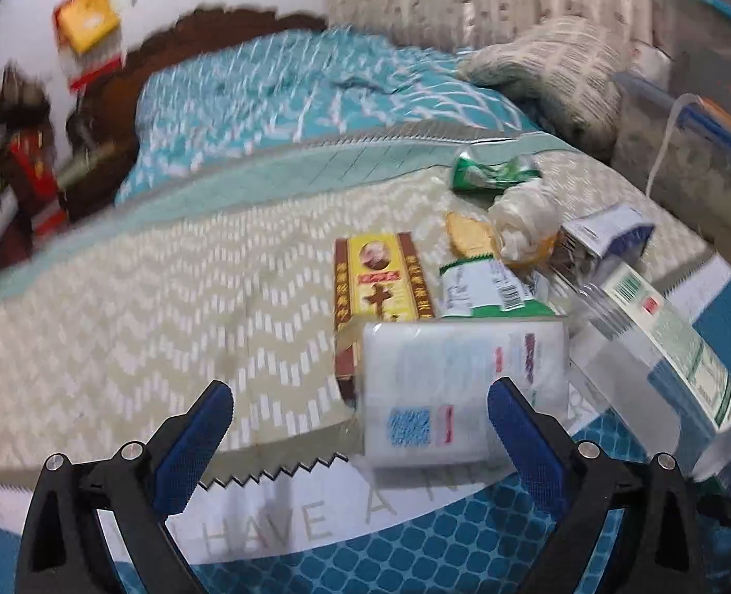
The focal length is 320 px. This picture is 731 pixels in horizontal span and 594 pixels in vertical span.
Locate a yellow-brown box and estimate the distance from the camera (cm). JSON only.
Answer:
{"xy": [379, 281], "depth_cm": 20.6}

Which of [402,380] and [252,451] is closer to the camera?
[402,380]

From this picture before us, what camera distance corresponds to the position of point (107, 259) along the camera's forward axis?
10.90 inches

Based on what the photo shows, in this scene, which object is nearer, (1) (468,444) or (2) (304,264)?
(1) (468,444)

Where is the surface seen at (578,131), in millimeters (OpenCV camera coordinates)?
(470, -365, 520)

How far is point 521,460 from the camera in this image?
0.079 m

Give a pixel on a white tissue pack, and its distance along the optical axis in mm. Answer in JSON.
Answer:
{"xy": [454, 385], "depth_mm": 124}

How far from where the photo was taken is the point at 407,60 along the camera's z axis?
116.4 centimetres

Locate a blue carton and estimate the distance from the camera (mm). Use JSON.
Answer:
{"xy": [611, 234], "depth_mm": 198}

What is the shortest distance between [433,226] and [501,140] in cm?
31.7

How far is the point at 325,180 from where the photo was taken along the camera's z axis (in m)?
0.374

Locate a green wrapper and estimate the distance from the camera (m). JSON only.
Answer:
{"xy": [486, 289], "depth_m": 0.185}

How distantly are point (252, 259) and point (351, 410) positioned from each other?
0.542ft

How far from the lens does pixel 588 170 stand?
1.237ft

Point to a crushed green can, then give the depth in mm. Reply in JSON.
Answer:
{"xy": [491, 174], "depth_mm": 296}

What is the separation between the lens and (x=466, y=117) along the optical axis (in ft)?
1.780

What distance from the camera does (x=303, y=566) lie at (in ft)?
0.358

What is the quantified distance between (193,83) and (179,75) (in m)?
0.185

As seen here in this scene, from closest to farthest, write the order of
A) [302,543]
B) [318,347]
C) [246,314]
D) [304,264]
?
1. [302,543]
2. [318,347]
3. [246,314]
4. [304,264]

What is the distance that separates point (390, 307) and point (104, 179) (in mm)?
1687

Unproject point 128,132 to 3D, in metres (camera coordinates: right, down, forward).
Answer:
(-1.344, -0.933, 1.263)

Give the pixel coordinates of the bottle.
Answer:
(653, 343)

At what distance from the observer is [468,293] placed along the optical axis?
0.187 metres
